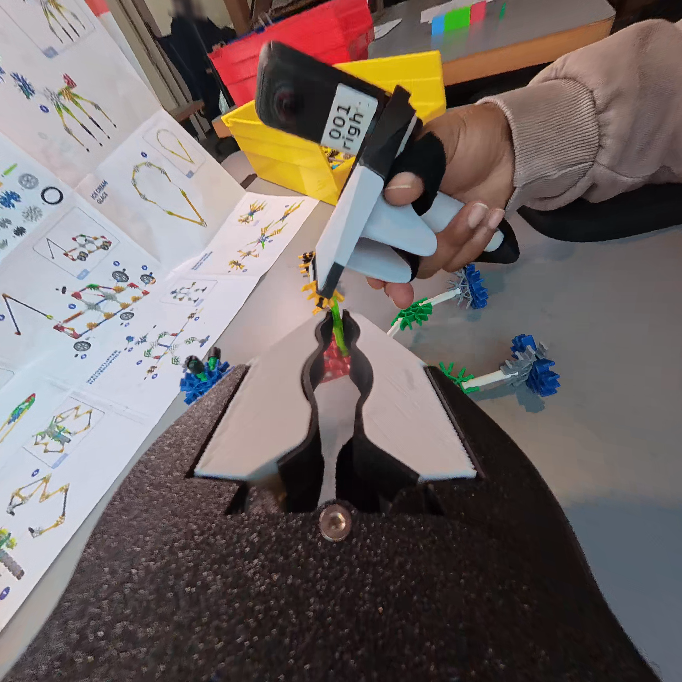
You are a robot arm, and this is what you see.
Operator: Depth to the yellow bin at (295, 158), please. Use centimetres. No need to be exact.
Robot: 39 centimetres
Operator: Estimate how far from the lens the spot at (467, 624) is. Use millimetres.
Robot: 41 millimetres
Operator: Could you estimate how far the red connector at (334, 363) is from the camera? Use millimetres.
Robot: 168 millimetres
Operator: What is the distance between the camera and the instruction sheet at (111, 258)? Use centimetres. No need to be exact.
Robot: 36 centimetres
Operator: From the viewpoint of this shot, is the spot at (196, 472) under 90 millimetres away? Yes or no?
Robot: yes
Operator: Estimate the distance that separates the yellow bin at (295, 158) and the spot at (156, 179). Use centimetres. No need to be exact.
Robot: 19 centimetres
